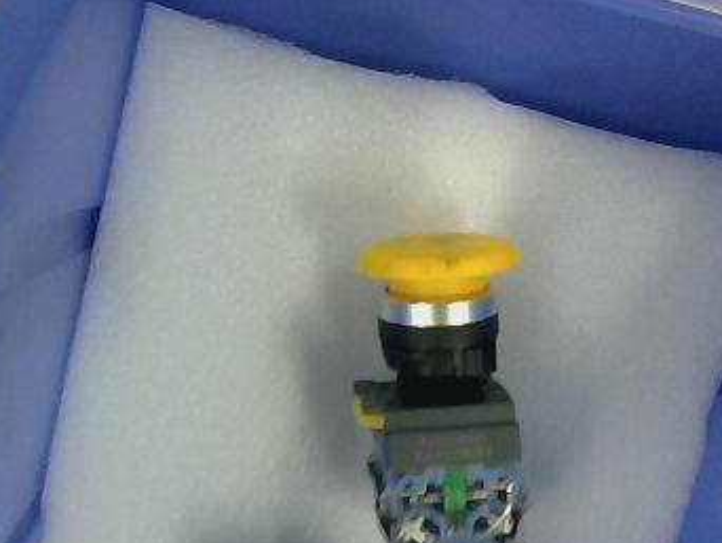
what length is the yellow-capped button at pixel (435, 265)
Around 36 millimetres.
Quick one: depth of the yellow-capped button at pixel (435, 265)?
Around 233 millimetres.
